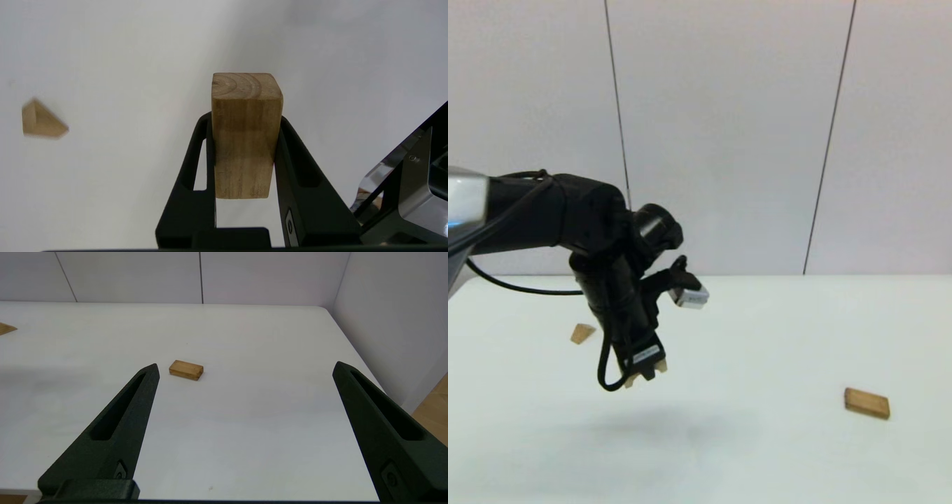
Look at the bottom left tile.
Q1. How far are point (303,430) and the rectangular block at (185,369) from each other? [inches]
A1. approximately 8.5 inches

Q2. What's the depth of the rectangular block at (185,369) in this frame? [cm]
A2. approximately 40.0 centimeters

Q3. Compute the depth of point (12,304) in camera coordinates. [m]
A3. approximately 0.673 meters

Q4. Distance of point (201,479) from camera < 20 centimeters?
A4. no

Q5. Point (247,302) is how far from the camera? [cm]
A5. approximately 64.9 centimeters

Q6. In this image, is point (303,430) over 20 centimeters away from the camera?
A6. yes

